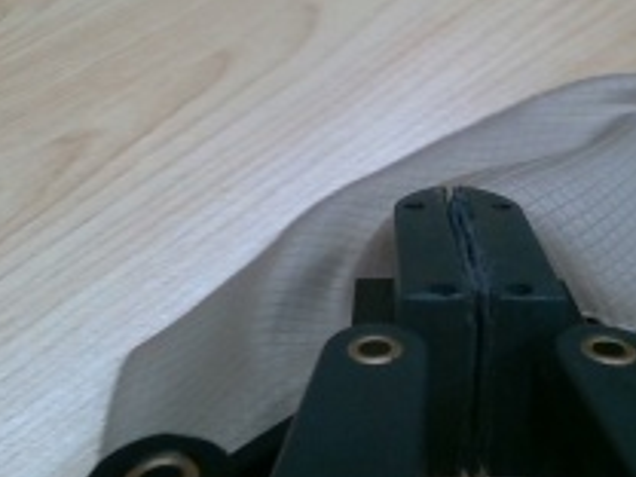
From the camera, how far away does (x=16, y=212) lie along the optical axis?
178mm

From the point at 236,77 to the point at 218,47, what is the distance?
0.014 metres

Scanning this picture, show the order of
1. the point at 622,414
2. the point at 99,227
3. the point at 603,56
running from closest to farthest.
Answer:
1. the point at 622,414
2. the point at 99,227
3. the point at 603,56

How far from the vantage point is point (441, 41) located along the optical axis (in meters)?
0.206

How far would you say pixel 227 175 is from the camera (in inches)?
7.20

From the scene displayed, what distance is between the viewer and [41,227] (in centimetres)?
17.6

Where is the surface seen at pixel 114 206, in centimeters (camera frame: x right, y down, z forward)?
(-5.2, -0.9, 17.8)

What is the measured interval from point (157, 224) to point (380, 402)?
12.2cm

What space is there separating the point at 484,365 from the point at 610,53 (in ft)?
0.534

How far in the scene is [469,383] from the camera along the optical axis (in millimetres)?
82

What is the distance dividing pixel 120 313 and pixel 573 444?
0.403ft

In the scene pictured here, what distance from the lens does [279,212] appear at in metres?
0.178

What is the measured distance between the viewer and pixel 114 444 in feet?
0.480

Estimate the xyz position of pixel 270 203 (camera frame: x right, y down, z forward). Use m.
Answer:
(-0.012, -0.010, 0.179)

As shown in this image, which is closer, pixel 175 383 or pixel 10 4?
pixel 175 383

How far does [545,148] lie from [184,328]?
10.4 cm

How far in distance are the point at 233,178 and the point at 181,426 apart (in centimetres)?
7.0

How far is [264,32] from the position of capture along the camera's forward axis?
0.206 metres

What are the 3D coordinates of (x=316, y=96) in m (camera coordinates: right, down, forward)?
(0.000, -0.042, 0.195)

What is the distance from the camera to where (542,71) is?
7.90 inches

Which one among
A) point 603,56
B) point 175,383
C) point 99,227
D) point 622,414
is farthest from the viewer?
point 603,56

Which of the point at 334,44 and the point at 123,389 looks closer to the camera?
the point at 123,389

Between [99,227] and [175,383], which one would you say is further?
[99,227]
